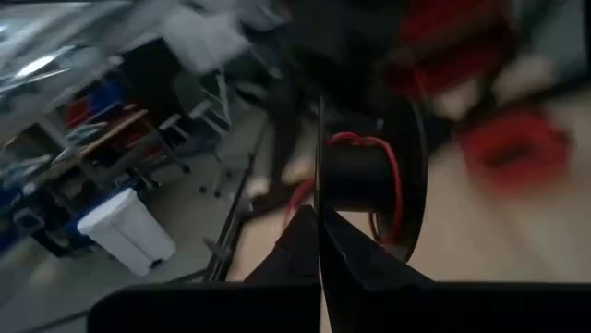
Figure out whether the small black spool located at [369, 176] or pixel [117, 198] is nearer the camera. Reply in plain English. Measured from the camera, the closer of pixel [117, 198] and the small black spool located at [369, 176] is the small black spool located at [369, 176].
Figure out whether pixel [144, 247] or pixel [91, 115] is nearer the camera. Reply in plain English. Measured from the camera, the closer of pixel [91, 115] and pixel [144, 247] is pixel [144, 247].
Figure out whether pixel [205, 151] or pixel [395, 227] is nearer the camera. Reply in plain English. Measured from the camera, the closer of pixel [395, 227] and pixel [205, 151] is pixel [395, 227].
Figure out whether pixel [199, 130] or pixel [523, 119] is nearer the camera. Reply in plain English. Measured from the camera, the closer of pixel [523, 119] and pixel [199, 130] is pixel [523, 119].
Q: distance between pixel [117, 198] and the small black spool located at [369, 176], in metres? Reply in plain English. Taking depth into account, pixel [117, 198] and the small black spool located at [369, 176] are 2.57 metres apart.
